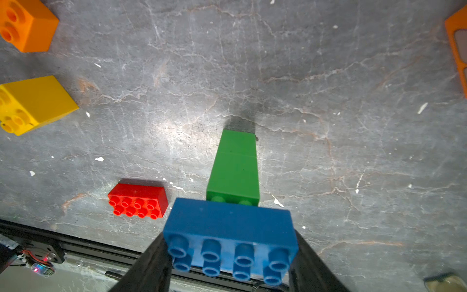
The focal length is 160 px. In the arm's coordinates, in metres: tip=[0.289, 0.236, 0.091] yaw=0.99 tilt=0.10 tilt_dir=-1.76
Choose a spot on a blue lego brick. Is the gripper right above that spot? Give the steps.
Blue lego brick: pixel (230, 222)
Where the gripper would land: (229, 239)
Gap right in the image ~ 0.001 m
Gap up in the image ~ 0.021 m
Image right, in the arm's axes = (cos(yaw), sin(yaw)) = (cos(0.99), sin(0.99)) = (0.549, 0.836)
Image up, in the arm's axes = (-sin(yaw), cos(yaw)) = (-0.836, 0.549)
Move = gap right * image right + gap up * image up = 0.001 * (0.549, 0.836) + 0.021 * (-0.836, 0.549) = (-0.017, 0.012) m
New position = tip + move = (0.289, 0.236) + (-0.017, 0.012) = (0.272, 0.248) m
Distance to move = sqrt((-0.017)**2 + 0.012**2) = 0.021 m
Lined up (within 0.02 m)? 0.021 >= 0.02, so no
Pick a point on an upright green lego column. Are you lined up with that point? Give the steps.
Upright green lego column: pixel (235, 167)
Where the gripper would land: (229, 239)
Gap right in the image ~ 0.000 m
Gap up in the image ~ 0.024 m
Image right, in the arm's axes = (cos(yaw), sin(yaw)) = (cos(0.99), sin(0.99)) = (0.549, 0.836)
Image up, in the arm's axes = (-sin(yaw), cos(yaw)) = (-0.836, 0.549)
Move = gap right * image right + gap up * image up = 0.000 * (0.549, 0.836) + 0.024 * (-0.836, 0.549) = (-0.020, 0.013) m
New position = tip + move = (0.289, 0.236) + (-0.020, 0.013) = (0.269, 0.249) m
Distance to move = sqrt((-0.020)**2 + 0.013**2) = 0.024 m
Lined up (within 0.02 m)? 0.024 >= 0.02, so no
